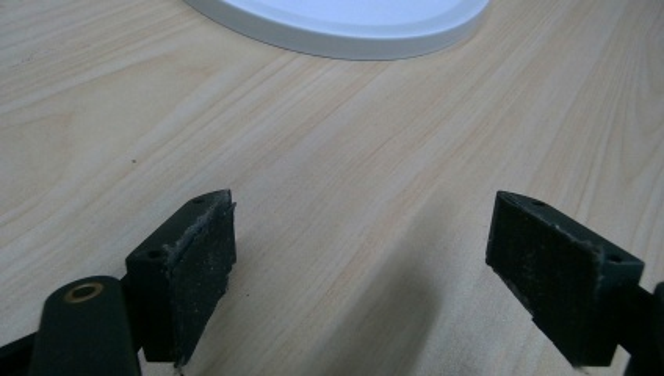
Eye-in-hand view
I need to know which is nearer the camera, the spot at 33,226 or the spot at 409,149.
the spot at 33,226
I'd like the distance from the camera to the spot at 0,259. In cm, please.
10.0cm
Check: the spot at 573,317 nearer than 14cm to camera? Answer yes or no.
yes
How far is the spot at 295,63 from me, looking through this camera (cm)?
15.8cm
